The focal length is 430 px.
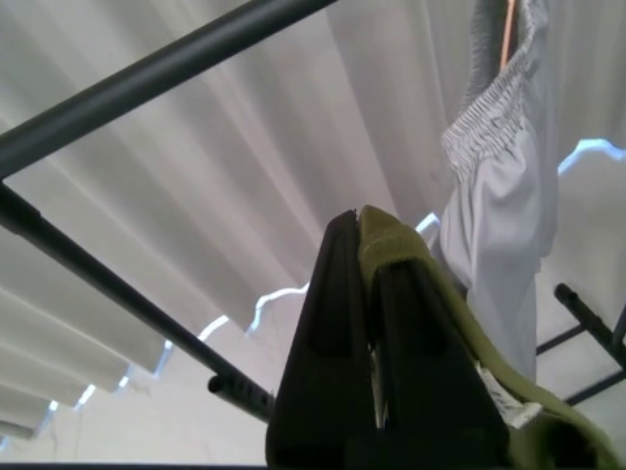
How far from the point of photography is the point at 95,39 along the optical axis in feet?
2.692

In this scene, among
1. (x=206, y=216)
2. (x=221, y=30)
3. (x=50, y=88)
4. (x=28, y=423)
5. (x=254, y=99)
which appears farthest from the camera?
(x=28, y=423)

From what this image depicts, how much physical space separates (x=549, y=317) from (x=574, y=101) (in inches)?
26.21

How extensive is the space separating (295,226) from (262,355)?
462mm

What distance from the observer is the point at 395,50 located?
1.019m

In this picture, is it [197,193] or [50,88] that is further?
[197,193]

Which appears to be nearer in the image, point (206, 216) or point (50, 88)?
point (50, 88)

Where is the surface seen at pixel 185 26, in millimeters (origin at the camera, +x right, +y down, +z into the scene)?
(-254, -419, 857)

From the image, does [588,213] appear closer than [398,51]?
No

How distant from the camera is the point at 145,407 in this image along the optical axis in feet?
4.862

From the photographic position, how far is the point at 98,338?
4.504 ft

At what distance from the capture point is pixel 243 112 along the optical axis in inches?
40.28

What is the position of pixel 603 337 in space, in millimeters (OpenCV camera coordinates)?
(756, 267, 1076)

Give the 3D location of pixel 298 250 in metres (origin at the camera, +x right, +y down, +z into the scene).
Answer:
(-0.048, 0.051, 1.435)

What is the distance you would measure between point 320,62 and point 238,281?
2.512ft

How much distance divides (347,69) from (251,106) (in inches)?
9.73

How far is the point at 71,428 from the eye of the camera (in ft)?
5.061

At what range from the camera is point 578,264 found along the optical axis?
1233mm

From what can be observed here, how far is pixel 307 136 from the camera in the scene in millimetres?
1122

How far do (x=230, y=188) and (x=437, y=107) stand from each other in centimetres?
61.3

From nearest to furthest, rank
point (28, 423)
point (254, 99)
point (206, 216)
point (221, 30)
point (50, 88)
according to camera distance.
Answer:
point (221, 30) < point (50, 88) < point (254, 99) < point (206, 216) < point (28, 423)

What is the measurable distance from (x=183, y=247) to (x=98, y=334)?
0.446m

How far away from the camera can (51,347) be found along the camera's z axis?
134.4 centimetres
